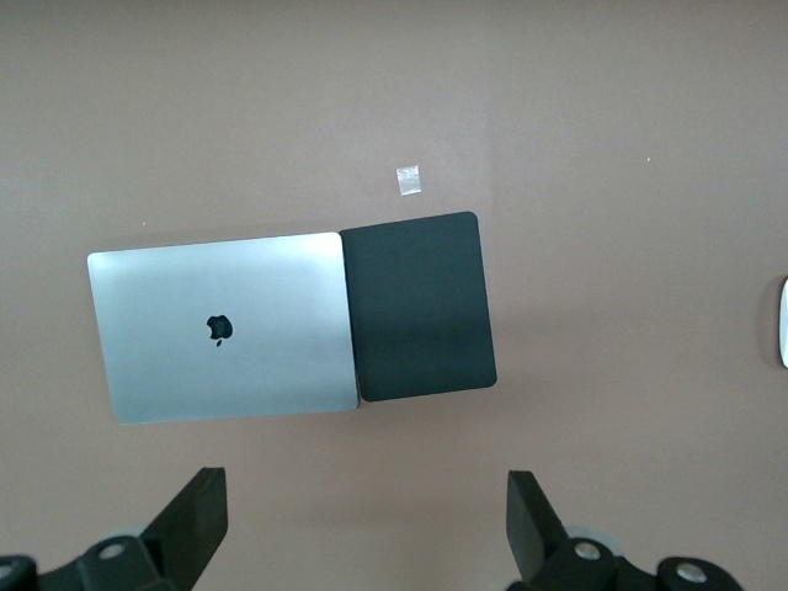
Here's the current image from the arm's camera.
The silver laptop near (217, 329): left or right of the hand? Left, judging by the image.
I need to center on the small pale scrap near (409, 179). Shift left or right? From what I can see, right.
After going 24 inches forward, am I still short of the silver laptop near (217, 329)? (Y/N) N.
